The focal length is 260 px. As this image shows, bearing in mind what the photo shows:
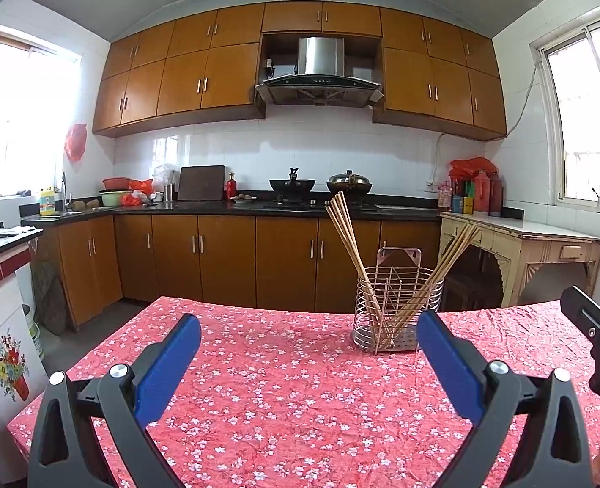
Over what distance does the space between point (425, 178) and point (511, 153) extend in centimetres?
81.0

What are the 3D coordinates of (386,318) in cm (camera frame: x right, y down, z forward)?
(14.0, 12.2, 39.8)

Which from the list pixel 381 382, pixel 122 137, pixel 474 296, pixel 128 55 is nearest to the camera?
pixel 381 382

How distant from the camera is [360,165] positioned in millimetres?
1959

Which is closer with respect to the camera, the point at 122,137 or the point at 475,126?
the point at 475,126

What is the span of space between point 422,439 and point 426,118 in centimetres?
193.3

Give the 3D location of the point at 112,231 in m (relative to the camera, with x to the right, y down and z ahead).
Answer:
(-1.392, -0.083, 1.572)

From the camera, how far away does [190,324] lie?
10.4 cm

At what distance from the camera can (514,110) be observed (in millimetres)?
1313

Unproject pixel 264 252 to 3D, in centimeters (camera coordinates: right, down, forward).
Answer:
(-21.6, 5.3, 156.0)

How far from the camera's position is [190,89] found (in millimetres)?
1552

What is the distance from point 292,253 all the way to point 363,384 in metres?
1.245

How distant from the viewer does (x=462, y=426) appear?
0.213 m

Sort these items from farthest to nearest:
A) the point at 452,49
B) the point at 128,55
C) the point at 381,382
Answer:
the point at 128,55 → the point at 452,49 → the point at 381,382

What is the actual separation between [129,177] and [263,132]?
1.389m

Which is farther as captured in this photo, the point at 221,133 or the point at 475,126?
the point at 221,133

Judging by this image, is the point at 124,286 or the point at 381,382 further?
the point at 124,286

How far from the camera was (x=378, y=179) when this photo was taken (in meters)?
1.973

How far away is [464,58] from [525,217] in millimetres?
1347

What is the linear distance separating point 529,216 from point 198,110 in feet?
8.255

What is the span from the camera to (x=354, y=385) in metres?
0.321

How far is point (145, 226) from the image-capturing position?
5.150 feet

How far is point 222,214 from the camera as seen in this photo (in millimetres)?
1523
